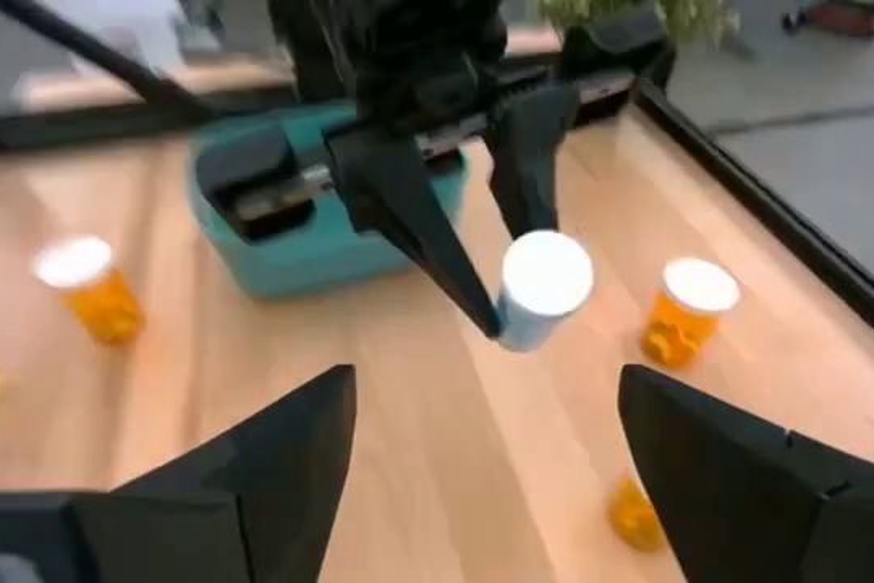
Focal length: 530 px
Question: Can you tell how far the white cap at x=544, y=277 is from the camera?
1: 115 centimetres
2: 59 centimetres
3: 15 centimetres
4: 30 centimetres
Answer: 3

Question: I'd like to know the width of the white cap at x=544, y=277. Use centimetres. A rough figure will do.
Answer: 3 centimetres

